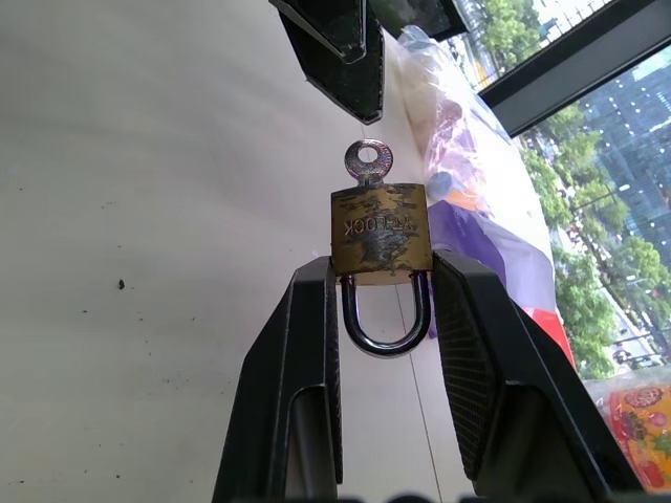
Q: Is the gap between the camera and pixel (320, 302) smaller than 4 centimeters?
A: no
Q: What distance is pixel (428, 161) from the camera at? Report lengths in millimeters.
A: 466 millimeters
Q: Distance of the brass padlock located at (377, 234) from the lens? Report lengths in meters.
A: 0.096 meters
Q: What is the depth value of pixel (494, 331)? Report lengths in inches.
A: 2.6 inches
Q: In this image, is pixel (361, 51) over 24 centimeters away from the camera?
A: no
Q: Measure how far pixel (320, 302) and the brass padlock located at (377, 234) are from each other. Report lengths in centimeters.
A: 2.7 centimeters
